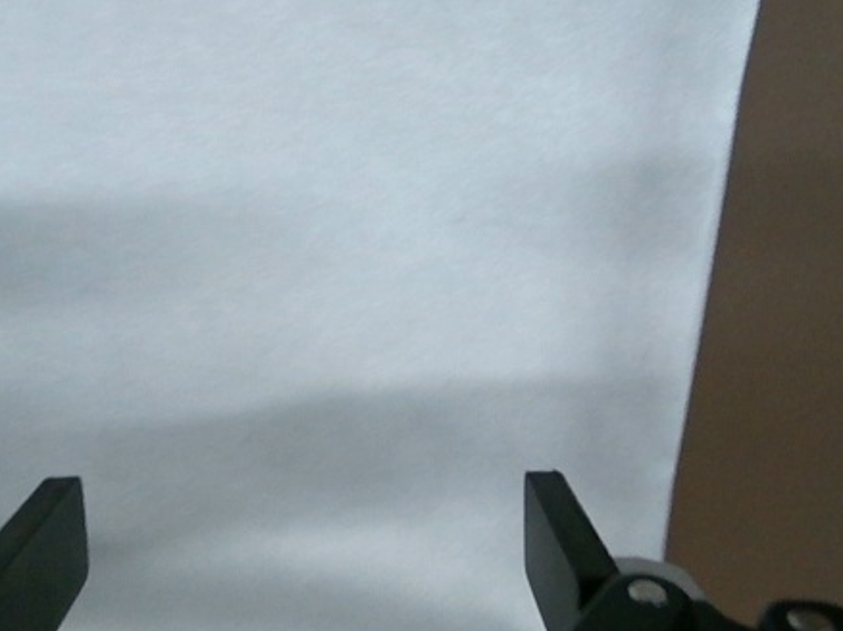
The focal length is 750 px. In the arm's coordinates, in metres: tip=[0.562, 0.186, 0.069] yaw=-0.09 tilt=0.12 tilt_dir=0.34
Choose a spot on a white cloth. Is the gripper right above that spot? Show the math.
White cloth: at (233, 124)
Where the gripper would land: (296, 395)
Gap right in the image ≈ -0.017 m
Gap up in the image ≈ 0.083 m
Image right, in the arm's axes = (cos(yaw), sin(yaw)) = (cos(-0.09), sin(-0.09)) = (0.996, -0.090)
Image up, in the arm's axes = (-sin(yaw), cos(yaw)) = (0.090, 0.996)
Move = gap right × image right + gap up × image up = -0.017 × (0.996, -0.090) + 0.083 × (0.090, 0.996) = (-0.009, 0.084) m
Goal = tip + move = (0.562, 0.186) + (-0.009, 0.084) = (0.553, 0.270) m
Distance to move = √((-0.009)² + 0.084²) = 0.084 m
Lined up (within 0.02 m)? 0.084 ≥ 0.02, so no
